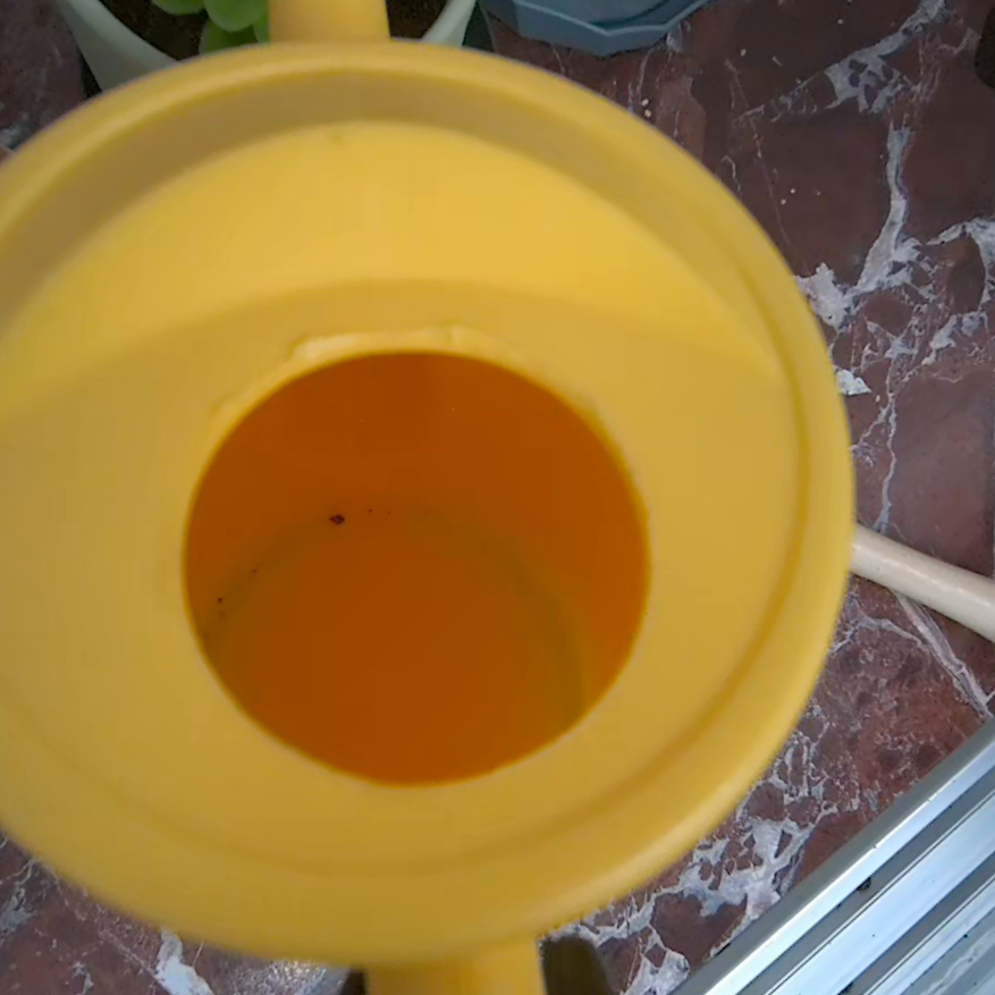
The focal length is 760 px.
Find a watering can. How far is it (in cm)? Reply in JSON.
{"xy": [469, 283], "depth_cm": 7.0}
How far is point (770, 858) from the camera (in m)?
0.304
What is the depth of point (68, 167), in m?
0.062
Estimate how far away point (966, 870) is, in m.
0.323
